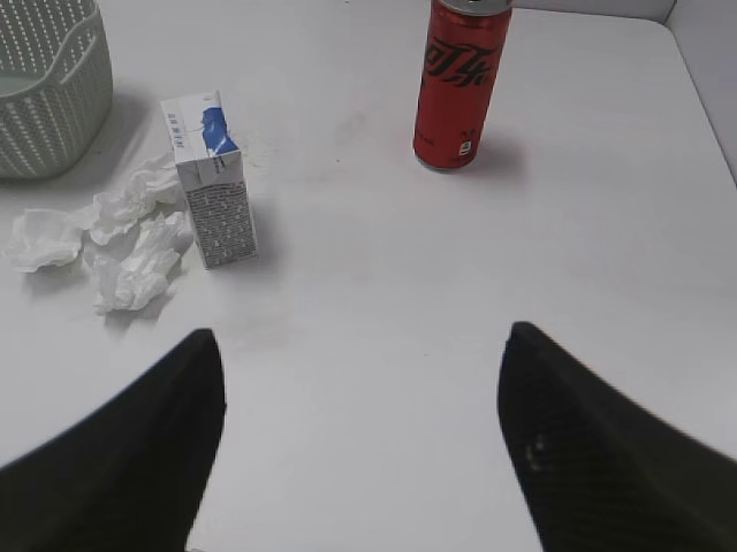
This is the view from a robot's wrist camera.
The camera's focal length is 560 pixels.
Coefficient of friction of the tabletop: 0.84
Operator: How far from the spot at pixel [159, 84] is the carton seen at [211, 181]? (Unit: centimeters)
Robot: 24.3 centimetres.
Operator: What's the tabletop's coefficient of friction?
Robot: It is 0.84.
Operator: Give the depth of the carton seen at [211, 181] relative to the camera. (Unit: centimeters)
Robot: 34.1 centimetres.
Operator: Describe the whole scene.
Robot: A pale tabletop fills most of the view, with a red can near the top edge and a small white, grey and blue carton standing to the left. Crumpled white tissues lie beside the carton, and part of a light grey-green basket shows in the top left corner. Two dark, blurry gripper fingers reach in from the bottom corners.
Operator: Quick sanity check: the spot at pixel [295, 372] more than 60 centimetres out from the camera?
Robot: No.
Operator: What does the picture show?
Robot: A white table seen from a gripper's camera, with a red can, a small upright carton, crumpled white tissues and part of a woven-look basket on it.
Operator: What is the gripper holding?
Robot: The gripper isn't holding anything.
